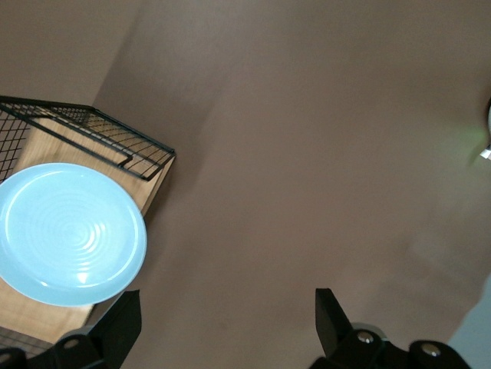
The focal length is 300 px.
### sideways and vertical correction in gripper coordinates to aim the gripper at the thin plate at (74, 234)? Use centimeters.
19.8 to the left, then 2.1 down

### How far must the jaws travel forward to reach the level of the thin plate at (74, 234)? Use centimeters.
19.5

